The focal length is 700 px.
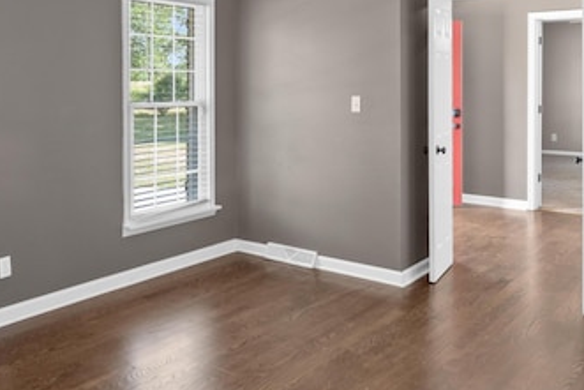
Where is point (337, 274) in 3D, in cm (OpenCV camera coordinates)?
(34, 60, 531)

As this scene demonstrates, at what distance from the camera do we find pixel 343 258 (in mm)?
5339

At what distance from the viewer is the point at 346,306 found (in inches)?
179

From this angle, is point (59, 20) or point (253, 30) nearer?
point (59, 20)

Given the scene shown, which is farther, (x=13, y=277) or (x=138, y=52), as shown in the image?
(x=138, y=52)

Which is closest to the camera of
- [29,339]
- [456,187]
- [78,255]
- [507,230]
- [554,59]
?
[29,339]

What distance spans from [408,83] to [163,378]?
278cm

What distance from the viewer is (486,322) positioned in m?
4.32

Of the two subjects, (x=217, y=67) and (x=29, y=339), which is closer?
(x=29, y=339)

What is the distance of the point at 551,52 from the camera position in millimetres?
12297

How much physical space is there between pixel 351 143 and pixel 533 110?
146 inches

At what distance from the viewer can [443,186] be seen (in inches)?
206

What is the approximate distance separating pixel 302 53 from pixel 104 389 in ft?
10.2

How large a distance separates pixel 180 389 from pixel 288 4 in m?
3.27

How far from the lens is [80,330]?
13.0 ft

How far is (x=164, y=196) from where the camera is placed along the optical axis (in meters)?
5.19

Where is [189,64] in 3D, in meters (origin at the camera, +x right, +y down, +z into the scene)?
(-0.80, -1.02, 5.39)

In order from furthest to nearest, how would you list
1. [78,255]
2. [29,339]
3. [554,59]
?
[554,59], [78,255], [29,339]

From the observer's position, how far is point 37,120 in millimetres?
4127

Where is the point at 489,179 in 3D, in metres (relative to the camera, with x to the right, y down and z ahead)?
(2.30, -0.19, 8.44)

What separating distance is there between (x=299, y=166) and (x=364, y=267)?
3.06 feet

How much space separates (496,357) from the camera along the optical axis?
12.3ft

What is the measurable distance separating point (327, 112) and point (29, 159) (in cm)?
224
